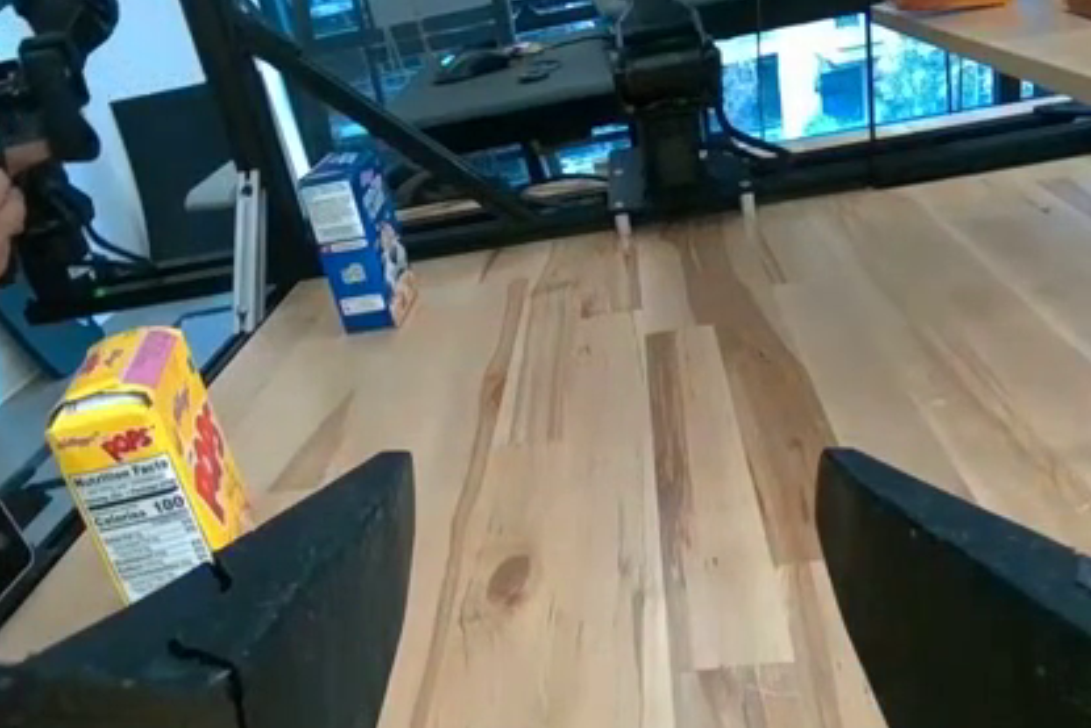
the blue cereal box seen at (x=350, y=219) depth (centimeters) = 60.8
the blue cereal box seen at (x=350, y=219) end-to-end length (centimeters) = 13.2
